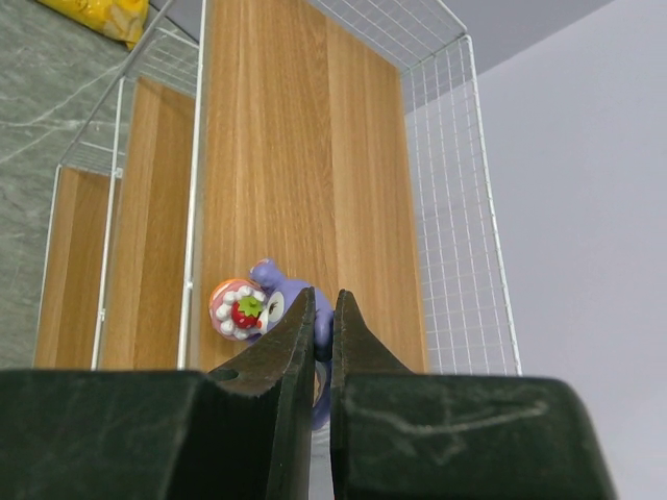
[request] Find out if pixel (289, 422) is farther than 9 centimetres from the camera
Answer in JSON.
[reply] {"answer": false}
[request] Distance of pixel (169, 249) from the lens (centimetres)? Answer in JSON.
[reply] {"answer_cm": 36}
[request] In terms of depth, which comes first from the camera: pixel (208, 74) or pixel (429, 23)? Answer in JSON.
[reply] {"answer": "pixel (208, 74)"}
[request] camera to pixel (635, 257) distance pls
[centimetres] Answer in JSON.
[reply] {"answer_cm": 40}
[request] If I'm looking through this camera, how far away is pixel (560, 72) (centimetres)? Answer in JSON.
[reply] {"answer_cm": 54}
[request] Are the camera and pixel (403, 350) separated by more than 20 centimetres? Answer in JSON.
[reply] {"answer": true}
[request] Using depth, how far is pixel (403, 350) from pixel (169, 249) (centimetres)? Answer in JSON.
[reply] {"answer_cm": 22}
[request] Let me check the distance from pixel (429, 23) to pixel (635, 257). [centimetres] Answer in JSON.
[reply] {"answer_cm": 30}
